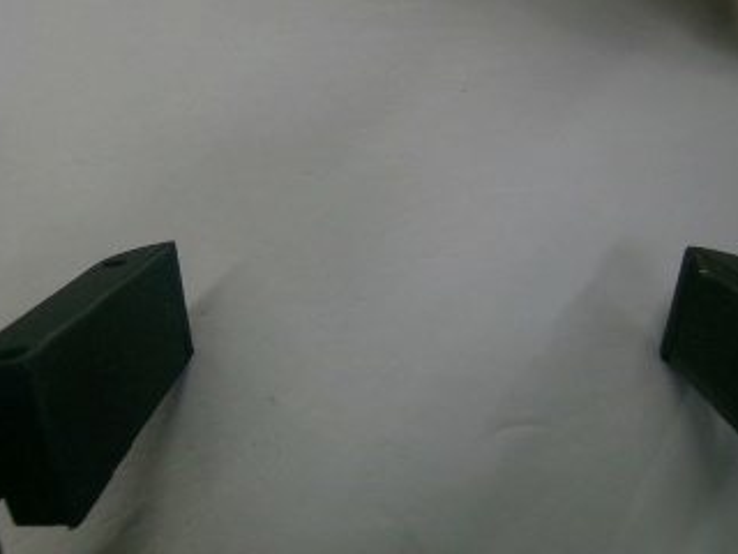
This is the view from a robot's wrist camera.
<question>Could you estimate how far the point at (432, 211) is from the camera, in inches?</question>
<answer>approx. 4.3 in</answer>
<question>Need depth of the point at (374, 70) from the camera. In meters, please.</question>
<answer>approx. 0.127 m</answer>
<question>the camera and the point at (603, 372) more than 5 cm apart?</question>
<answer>yes</answer>
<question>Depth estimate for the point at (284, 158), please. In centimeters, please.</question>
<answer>approx. 11.5 cm</answer>
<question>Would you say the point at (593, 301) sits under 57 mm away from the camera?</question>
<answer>no</answer>
